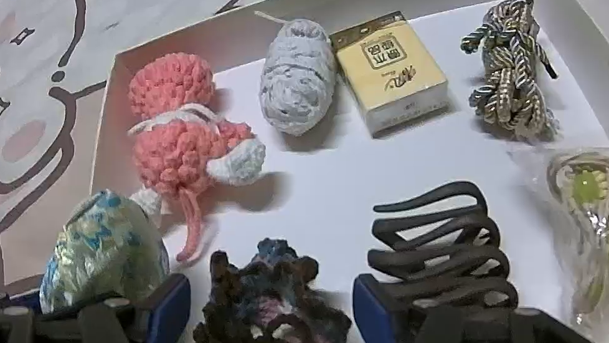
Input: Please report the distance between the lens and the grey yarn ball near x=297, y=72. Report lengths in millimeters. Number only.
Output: 273
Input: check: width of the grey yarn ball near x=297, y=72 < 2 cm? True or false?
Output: False
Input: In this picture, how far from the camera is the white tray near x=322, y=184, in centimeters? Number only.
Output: 27.8
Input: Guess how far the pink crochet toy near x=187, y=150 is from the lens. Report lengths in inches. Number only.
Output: 10.3
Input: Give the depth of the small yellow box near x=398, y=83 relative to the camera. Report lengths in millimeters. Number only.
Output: 264
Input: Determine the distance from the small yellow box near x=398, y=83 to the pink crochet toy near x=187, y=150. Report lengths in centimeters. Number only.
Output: 12.9
